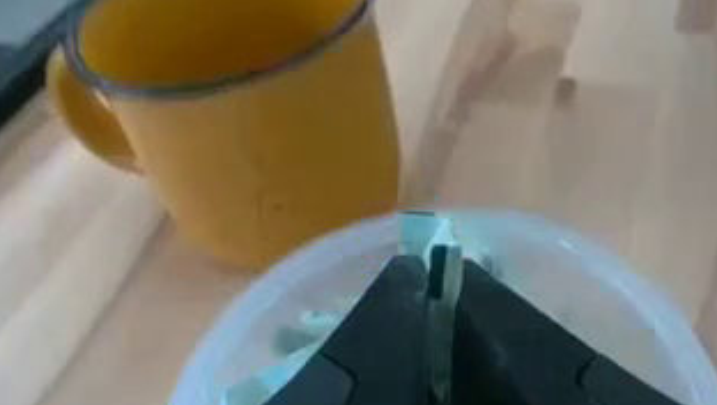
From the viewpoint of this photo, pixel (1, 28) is 232 cm away.
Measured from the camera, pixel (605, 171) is 29 cm away.
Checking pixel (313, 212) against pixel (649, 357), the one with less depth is pixel (649, 357).
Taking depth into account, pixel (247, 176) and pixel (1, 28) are 241 cm apart.
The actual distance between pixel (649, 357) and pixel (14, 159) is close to 32 cm.
